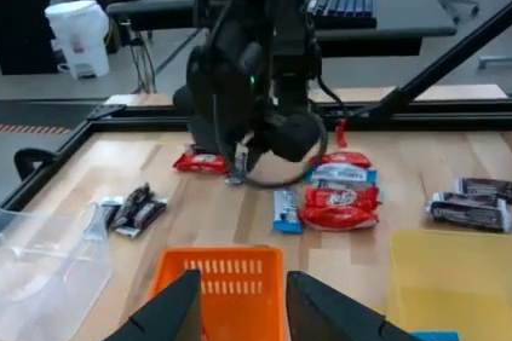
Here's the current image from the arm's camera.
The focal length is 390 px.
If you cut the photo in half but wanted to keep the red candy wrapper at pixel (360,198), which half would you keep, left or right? right
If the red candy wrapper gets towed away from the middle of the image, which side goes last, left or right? left
